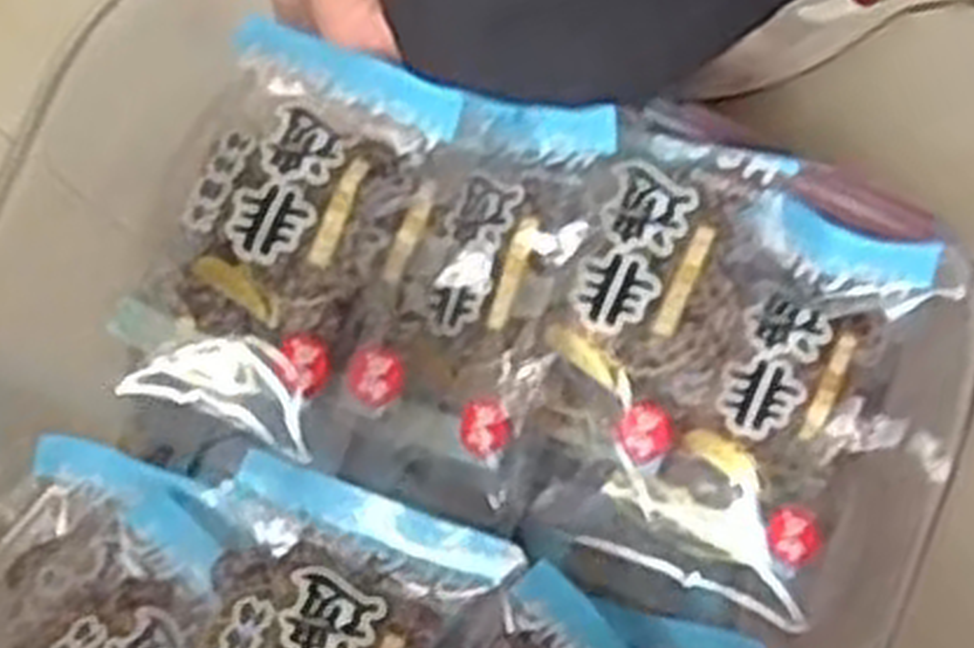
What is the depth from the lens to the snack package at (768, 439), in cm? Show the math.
Opposite edges: (835, 216), (676, 614)
Real size parallel to the image plane ≈ 12.4 cm
Size in the image = √((835 − 676)² + (614 − 216)²) = 429 px
Focal length ≈ 1450 px
Depth = focal length × real size / size in the image = 1450 × 12.4 / 429 = 41.9 cm
